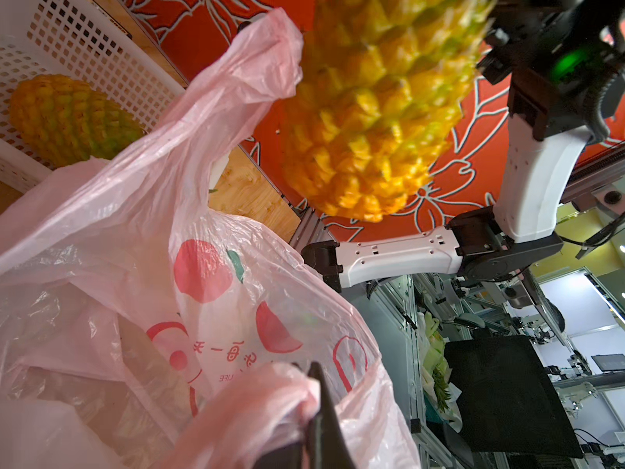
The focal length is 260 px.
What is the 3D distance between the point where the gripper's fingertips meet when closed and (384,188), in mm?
90

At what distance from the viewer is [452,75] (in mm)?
115

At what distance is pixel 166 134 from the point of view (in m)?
0.105

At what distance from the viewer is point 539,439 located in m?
1.147

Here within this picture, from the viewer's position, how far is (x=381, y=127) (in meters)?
0.120

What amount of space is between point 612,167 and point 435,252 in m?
0.453

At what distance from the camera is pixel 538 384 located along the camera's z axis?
124.7 cm

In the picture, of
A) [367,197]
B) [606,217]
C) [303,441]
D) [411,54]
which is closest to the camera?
[303,441]

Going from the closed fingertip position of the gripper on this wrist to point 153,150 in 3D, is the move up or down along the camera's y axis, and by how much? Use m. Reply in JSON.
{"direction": "up", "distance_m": 0.080}

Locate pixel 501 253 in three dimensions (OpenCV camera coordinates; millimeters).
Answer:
(267, 25, 383)

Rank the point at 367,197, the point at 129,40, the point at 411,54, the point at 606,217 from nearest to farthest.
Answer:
the point at 411,54 < the point at 367,197 < the point at 129,40 < the point at 606,217

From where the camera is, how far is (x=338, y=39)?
4.30 inches

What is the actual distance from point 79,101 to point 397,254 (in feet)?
1.526

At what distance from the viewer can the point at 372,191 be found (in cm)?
13.8

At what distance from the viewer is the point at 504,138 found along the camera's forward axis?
58.7cm

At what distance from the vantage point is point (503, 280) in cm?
41.8

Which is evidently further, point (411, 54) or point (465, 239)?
point (465, 239)

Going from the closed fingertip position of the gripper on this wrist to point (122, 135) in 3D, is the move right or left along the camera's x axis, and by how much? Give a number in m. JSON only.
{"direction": "left", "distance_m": 0.220}

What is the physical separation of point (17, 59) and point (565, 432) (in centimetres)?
190.8

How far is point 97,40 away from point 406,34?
50.0 cm

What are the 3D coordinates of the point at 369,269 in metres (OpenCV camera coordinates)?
(0.096, 0.054, 0.452)

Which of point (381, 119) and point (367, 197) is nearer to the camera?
point (381, 119)

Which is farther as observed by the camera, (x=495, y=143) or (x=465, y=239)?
(x=495, y=143)

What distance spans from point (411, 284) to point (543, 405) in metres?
0.760

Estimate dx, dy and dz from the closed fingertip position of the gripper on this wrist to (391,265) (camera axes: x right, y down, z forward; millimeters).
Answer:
(136, 1, 350)

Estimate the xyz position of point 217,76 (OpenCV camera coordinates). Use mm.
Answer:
(-42, -66, 114)

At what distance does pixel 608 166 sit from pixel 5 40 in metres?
1.050
